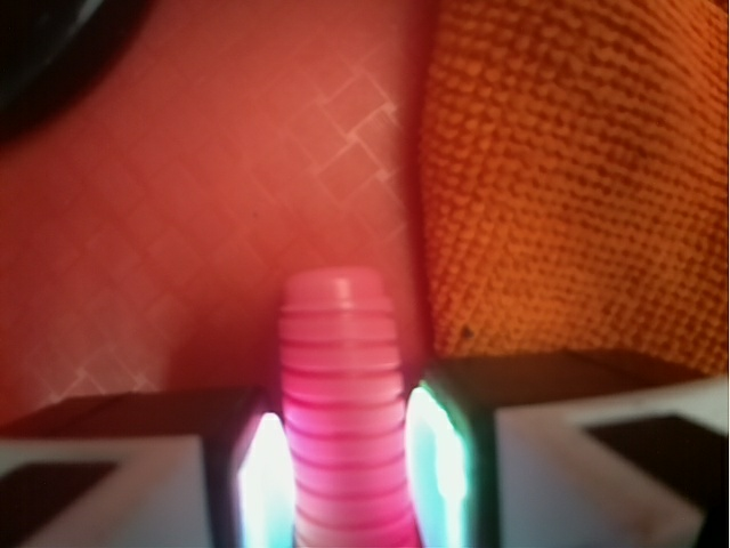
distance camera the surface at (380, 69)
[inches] Approx. 2.5 in
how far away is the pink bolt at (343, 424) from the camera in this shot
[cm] Approx. 5.8 cm
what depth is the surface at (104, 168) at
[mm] Approx. 62 mm
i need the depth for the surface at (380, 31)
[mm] Approx. 62 mm
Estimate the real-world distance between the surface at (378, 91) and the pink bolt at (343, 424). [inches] Approx. 2.2 in
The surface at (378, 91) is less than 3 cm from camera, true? No
